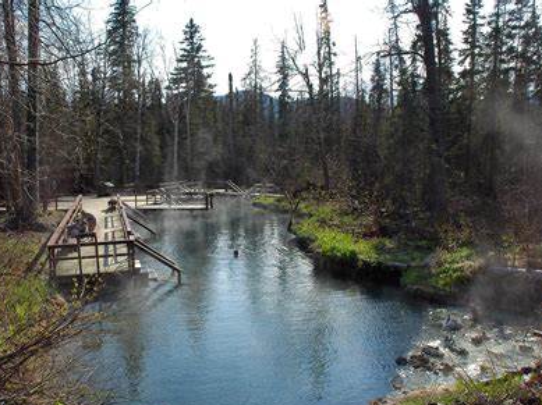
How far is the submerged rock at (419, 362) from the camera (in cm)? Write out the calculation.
Edges: (408, 362), (430, 362)
Real size ≈ 34.2 cm
Size in the image = 430 - 408 = 22 px
Focal length ≈ 550 px
Distance = focal length · real size / size in the image = 550 · 34.2 / 22 = 855.0 cm
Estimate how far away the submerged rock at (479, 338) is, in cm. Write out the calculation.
Edges: (471, 343), (488, 335)
Real size ≈ 31.7 cm
Size in the image = √((488 - 471)² + (343 - 335)²) = 19 px
Distance = focal length · real size / size in the image = 550 · 31.7 / 19 = 917.6 cm
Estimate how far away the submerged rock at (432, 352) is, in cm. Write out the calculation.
Edges: (421, 349), (443, 353)
Real size ≈ 36.9 cm
Size in the image = √((443 - 421)² + (353 - 349)²) = 22 px
Distance = focal length · real size / size in the image = 550 · 36.9 / 22 = 922.5 cm
